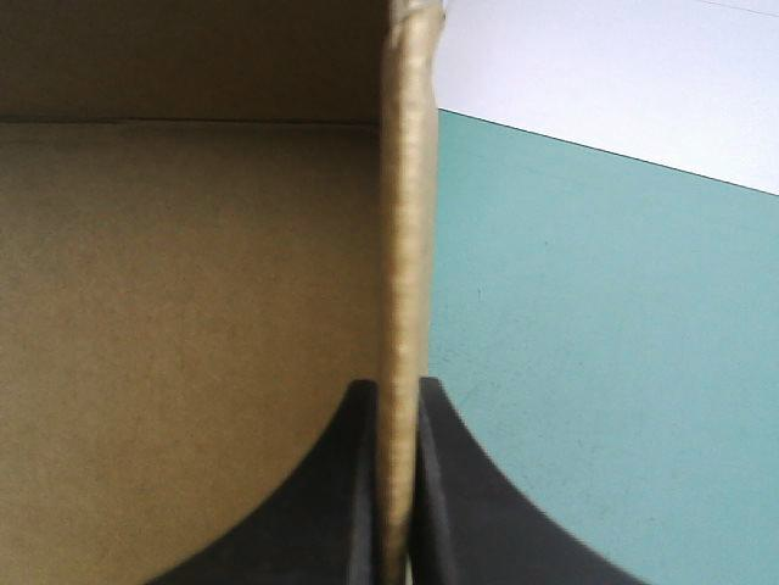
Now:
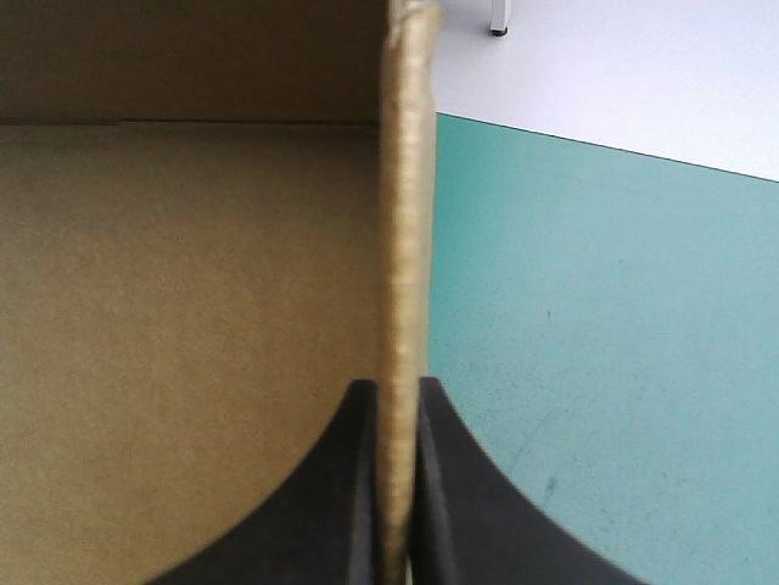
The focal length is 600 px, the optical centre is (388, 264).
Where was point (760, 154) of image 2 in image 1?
[675, 147]
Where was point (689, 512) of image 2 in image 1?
[600, 476]
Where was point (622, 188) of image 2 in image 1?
[550, 174]
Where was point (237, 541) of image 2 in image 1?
on the gripper
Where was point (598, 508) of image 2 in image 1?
[518, 474]
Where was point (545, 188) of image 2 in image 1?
[479, 171]
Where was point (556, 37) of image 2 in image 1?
[493, 24]
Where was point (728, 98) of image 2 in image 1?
[649, 92]
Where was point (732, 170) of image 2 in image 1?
[649, 160]
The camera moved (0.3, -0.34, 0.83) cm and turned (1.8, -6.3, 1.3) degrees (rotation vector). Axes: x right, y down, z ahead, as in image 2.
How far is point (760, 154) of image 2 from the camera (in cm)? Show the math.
Match in image 1: (675, 147)
Lens distortion: small
With the camera's turn undone = (675, 147) rotated by (-1.8, 6.3, -1.3) degrees = (756, 152)
Shift in x = 756 − 760 = -4 px, too small to triangulate
Depth by eye ≈ 58.2 cm
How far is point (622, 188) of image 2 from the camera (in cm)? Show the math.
Match in image 1: (550, 174)
Lens distortion: small
With the camera's turn undone = (550, 174) rotated by (-1.8, 6.3, -1.3) degrees = (620, 186)
Shift in x = 620 − 622 = -2 px, too small to triangulate
Depth by eye ≈ 59.0 cm
